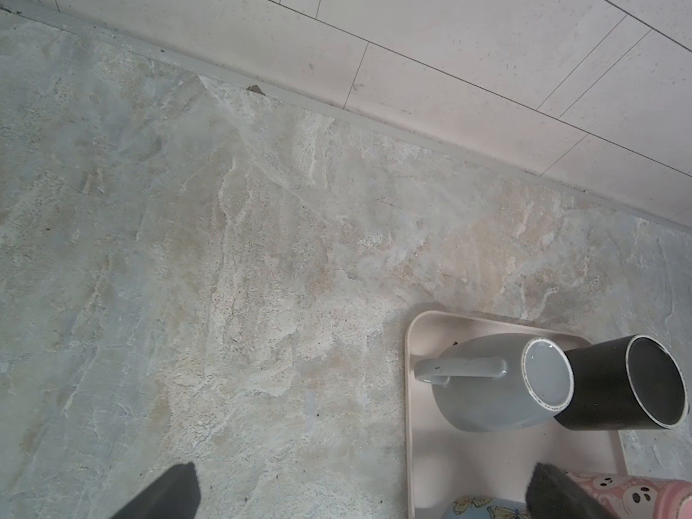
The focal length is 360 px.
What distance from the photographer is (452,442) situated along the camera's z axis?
0.33 meters

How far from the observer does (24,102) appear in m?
0.33

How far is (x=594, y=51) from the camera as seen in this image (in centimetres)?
39.4

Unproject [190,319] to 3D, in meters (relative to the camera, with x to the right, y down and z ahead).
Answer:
(-0.127, 0.047, 0.297)

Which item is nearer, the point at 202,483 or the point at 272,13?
the point at 202,483

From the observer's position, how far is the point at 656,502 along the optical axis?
0.22 m

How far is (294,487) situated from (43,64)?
0.41 m

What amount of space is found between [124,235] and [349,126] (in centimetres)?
26.5

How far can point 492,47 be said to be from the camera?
0.40 m

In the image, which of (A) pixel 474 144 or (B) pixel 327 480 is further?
(A) pixel 474 144

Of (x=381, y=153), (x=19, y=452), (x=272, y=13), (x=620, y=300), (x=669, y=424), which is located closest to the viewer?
(x=19, y=452)

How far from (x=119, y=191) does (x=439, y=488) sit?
1.224 feet

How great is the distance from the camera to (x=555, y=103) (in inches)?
17.84

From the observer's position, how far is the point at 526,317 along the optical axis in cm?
41.7

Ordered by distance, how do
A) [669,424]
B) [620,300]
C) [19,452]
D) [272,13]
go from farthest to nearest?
[620,300]
[272,13]
[669,424]
[19,452]

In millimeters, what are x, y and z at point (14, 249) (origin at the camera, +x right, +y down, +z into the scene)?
(-247, -7, 278)

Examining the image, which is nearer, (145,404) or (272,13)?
(145,404)

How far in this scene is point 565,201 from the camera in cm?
53.0

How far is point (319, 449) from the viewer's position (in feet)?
0.95

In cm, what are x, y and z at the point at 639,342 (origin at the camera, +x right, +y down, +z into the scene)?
(28.2, 7.5, 32.2)

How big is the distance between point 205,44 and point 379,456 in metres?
0.44

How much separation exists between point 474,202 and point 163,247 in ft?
1.19

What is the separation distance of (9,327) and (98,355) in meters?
0.06
